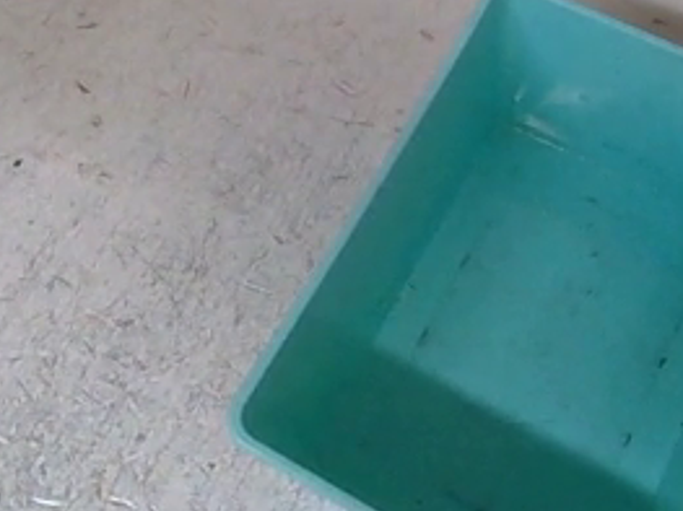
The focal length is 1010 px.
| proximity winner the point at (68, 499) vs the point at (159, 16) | point at (68, 499) |
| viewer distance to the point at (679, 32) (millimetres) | 343 |
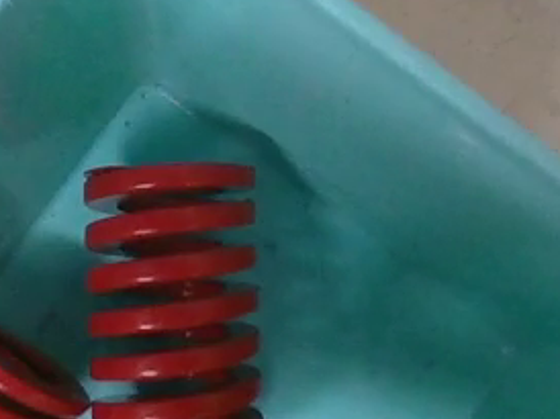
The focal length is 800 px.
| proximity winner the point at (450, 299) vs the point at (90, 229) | point at (90, 229) |
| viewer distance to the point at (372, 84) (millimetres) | 98 |
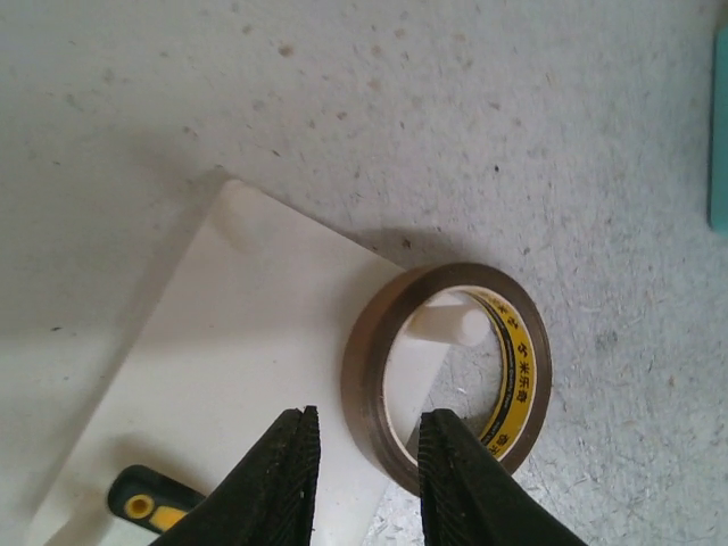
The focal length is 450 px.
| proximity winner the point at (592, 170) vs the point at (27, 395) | point at (27, 395) |
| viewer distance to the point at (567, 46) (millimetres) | 248 |
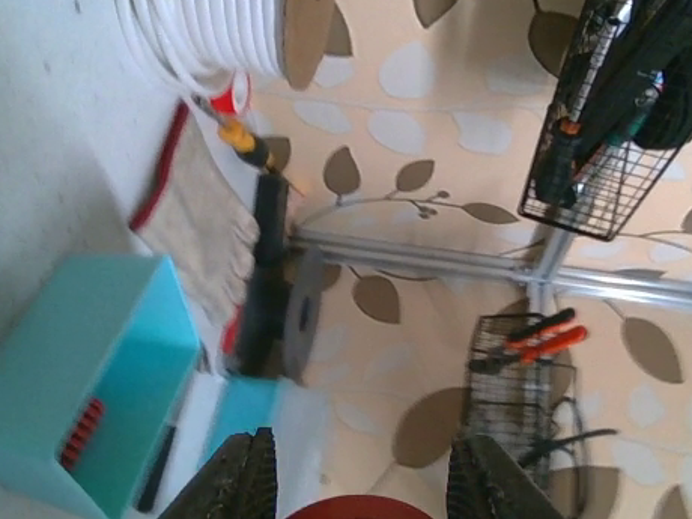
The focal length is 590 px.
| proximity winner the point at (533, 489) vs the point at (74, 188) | point at (533, 489) |
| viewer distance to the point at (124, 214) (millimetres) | 455 |
